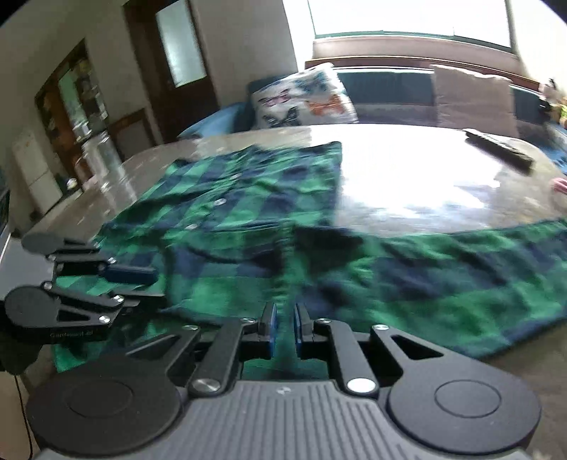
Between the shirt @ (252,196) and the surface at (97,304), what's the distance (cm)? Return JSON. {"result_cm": 24.8}
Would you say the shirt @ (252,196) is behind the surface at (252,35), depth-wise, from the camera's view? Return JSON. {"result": false}
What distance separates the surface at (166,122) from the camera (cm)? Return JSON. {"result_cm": 246.5}
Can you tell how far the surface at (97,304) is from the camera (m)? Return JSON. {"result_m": 0.160}
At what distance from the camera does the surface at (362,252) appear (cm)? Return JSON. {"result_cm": 21.1}
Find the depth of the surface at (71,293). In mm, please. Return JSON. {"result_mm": 153}
